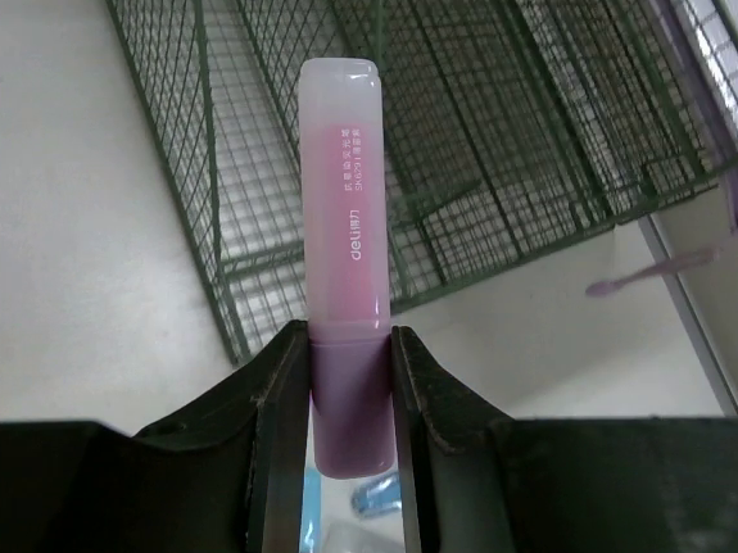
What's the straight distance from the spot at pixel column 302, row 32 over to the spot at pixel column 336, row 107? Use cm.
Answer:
31.9 cm
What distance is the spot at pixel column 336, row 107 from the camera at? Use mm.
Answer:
133 mm
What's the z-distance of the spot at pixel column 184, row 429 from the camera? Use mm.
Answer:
73 mm
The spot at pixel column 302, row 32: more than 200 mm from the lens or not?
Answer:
yep
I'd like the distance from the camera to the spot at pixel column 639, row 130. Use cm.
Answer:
51.6 cm
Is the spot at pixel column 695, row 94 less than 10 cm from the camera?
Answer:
nope
